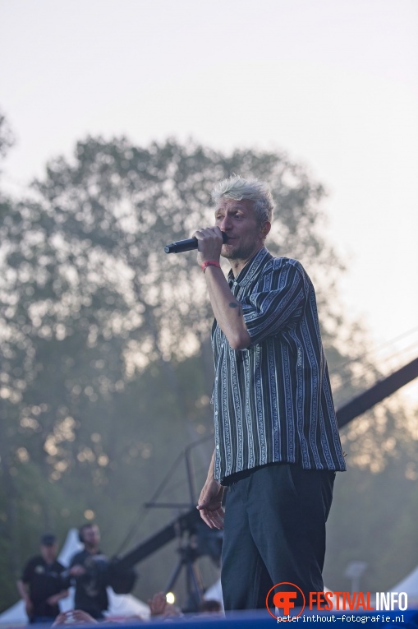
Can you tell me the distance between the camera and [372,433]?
6486cm

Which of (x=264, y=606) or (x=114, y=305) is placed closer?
(x=264, y=606)

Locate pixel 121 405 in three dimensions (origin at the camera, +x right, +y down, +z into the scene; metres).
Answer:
(-3.50, 3.66, 65.86)

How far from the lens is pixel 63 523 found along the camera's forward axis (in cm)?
5670

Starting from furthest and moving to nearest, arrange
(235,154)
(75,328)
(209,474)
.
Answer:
(75,328), (235,154), (209,474)

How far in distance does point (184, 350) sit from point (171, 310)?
184 inches

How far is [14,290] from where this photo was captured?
173 ft

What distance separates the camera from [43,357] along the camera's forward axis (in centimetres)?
6042

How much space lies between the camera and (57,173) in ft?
152

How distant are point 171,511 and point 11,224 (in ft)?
72.1

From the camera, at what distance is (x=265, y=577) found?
16.0ft

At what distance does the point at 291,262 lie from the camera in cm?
538

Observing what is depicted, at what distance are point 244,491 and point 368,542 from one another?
226 feet

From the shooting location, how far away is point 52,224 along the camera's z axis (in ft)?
154

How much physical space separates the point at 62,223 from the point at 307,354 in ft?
137

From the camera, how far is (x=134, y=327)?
1954 inches

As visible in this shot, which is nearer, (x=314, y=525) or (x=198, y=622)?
(x=198, y=622)

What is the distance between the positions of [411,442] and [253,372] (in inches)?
2687

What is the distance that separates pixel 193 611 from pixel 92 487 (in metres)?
51.7

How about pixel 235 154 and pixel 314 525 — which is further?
pixel 235 154

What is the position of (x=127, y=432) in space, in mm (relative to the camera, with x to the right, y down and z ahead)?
(-3377, 4912, 68091)

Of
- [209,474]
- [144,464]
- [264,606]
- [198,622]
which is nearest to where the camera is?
[198,622]

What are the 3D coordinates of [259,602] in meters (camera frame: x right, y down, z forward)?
(0.15, 0.85, 4.84)
